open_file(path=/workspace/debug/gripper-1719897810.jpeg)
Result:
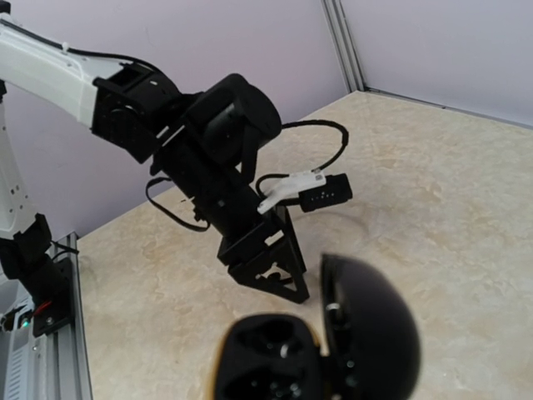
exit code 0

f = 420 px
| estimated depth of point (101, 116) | 15.1 in |
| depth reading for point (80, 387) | 18.0 in |
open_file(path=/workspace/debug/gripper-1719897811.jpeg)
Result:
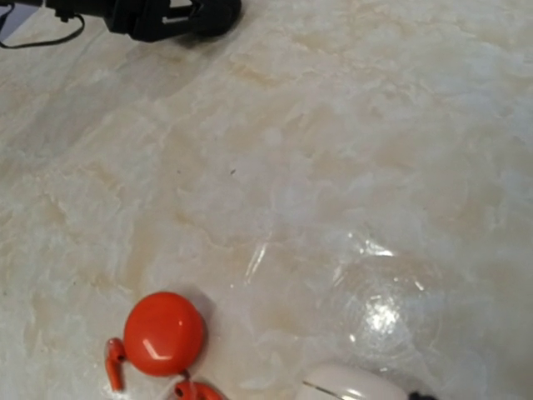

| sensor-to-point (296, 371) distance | 8.3 in |
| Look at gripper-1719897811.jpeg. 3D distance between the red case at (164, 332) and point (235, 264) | 2.3 in |
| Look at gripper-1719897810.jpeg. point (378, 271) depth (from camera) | 18.0 in |
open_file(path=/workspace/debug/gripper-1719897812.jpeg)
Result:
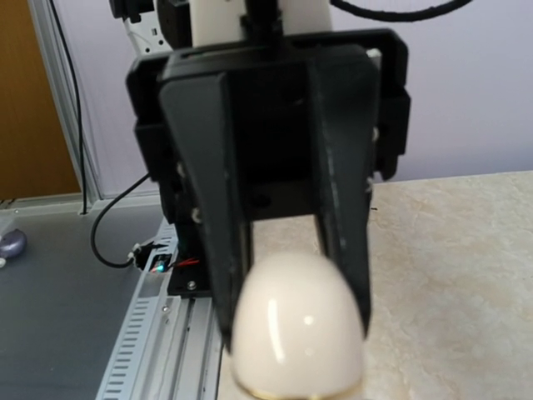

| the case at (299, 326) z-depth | 2.5 in |
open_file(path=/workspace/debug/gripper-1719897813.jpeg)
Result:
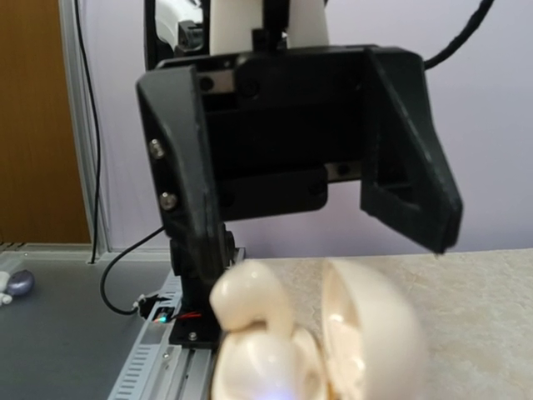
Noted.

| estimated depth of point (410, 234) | 5.2 in |
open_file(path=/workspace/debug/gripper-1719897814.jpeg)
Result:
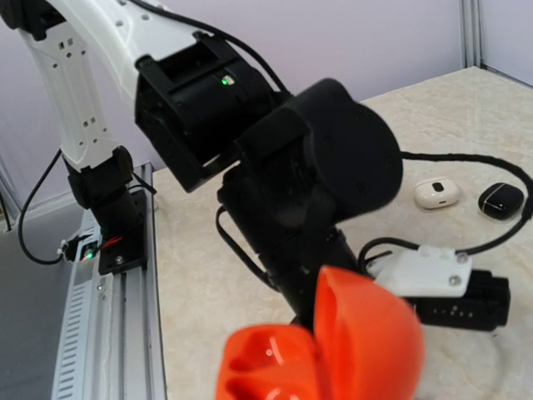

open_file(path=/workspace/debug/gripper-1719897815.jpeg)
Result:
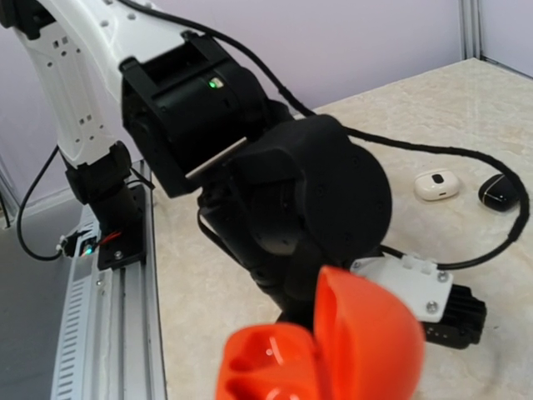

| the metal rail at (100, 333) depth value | 17.9 in |
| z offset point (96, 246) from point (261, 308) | 6.8 in |
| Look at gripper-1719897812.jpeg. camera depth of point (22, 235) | 27.0 in |
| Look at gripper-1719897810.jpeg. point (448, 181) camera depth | 21.5 in |
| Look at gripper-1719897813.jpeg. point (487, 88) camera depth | 28.6 in |
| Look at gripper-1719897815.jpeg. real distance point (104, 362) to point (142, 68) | 12.7 in |
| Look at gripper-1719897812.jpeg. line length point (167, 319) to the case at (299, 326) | 18.8 in |
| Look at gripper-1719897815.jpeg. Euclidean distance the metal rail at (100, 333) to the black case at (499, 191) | 18.9 in |
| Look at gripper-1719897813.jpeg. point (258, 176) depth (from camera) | 6.7 in |
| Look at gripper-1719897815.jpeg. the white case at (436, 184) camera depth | 19.2 in |
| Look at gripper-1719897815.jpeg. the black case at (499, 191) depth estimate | 17.4 in |
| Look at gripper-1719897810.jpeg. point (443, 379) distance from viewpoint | 12.7 in |
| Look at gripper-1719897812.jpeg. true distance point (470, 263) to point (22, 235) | 28.3 in |
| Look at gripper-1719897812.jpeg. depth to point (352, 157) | 4.3 in |
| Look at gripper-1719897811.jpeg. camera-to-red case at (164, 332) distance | 8.8 in |
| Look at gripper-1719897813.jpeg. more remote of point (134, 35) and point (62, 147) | Point (62, 147) |
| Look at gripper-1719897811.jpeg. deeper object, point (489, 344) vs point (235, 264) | Point (235, 264) |
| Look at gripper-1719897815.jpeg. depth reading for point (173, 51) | 9.9 in |
